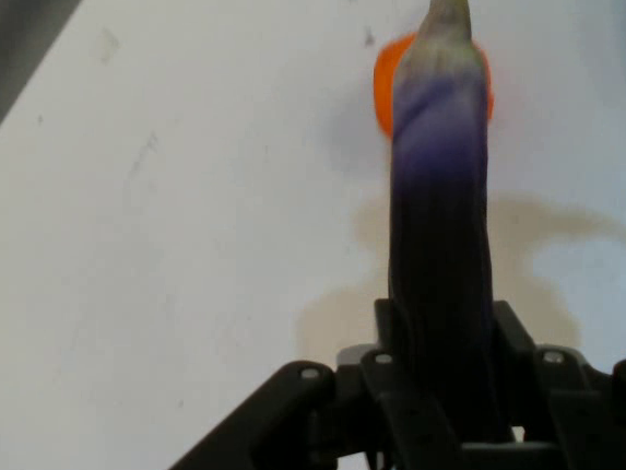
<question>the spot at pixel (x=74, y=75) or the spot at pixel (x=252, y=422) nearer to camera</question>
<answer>The spot at pixel (x=252, y=422).</answer>
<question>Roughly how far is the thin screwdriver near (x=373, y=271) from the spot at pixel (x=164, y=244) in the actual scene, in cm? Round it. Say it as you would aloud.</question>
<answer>No thin screwdriver in this image.</answer>
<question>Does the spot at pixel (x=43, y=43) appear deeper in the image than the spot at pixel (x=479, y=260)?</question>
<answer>Yes.</answer>
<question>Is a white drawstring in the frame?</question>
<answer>No.</answer>
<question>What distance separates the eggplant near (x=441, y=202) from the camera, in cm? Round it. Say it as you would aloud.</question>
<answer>Sixteen centimetres.</answer>
